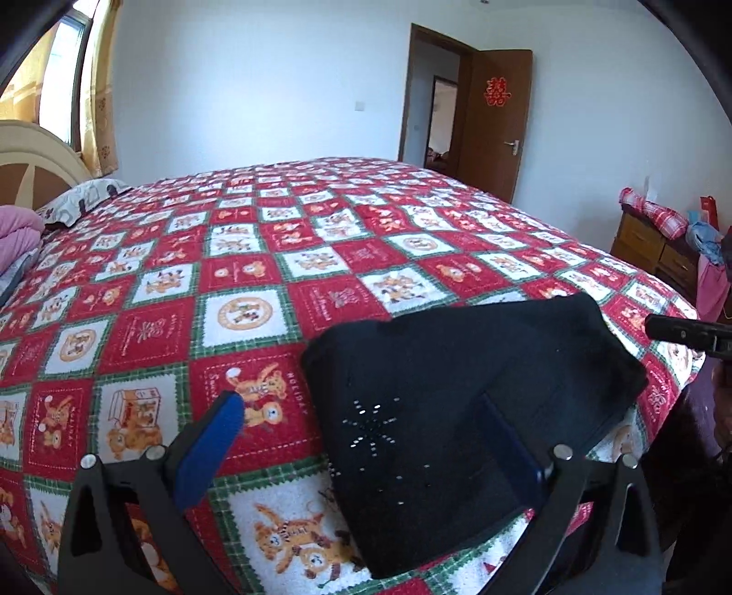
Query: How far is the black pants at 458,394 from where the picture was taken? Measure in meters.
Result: 0.158
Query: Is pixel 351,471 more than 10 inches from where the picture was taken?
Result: no
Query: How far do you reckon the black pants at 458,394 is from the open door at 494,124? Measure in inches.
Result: 114.9
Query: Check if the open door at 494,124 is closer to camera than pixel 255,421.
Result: no
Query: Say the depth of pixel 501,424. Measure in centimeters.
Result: 8.4
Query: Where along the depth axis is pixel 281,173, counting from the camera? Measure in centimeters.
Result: 94.3
